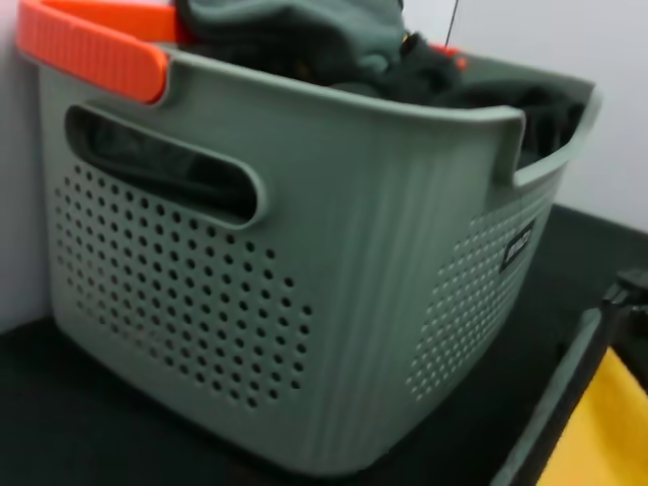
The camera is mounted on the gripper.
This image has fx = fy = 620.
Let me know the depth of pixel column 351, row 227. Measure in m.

Approximately 0.248 metres.

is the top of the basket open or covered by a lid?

open, no lid

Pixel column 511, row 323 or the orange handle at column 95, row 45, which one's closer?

The orange handle at column 95, row 45.

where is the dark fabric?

the dark fabric is inside the green-grey basket.

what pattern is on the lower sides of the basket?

the lower sides have rows of small round holes.

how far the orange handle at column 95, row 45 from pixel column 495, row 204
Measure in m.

Approximately 0.200 metres.

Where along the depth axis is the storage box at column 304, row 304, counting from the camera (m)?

Approximately 0.269 metres.

